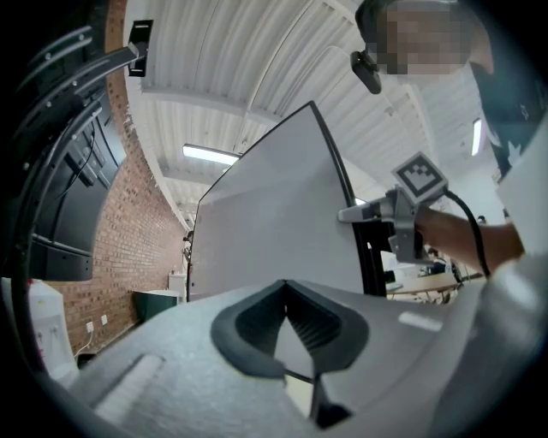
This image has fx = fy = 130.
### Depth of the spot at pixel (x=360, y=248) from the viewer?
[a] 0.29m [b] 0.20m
[b]

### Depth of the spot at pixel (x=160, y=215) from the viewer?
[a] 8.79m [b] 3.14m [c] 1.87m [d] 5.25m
[c]

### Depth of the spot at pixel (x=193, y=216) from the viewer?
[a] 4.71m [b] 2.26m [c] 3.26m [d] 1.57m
[c]

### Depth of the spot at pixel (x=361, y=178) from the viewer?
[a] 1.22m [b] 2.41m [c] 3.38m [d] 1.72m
[b]

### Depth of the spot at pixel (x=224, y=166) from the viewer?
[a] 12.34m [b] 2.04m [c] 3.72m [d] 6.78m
[b]

